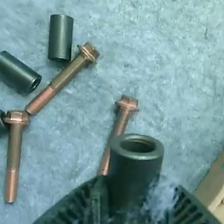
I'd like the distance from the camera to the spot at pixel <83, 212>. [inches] Its depth is about 4.2 in.
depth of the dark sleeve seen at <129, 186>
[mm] Roughly 107 mm from the viewpoint.
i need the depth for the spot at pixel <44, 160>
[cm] Depth: 28.2 cm.
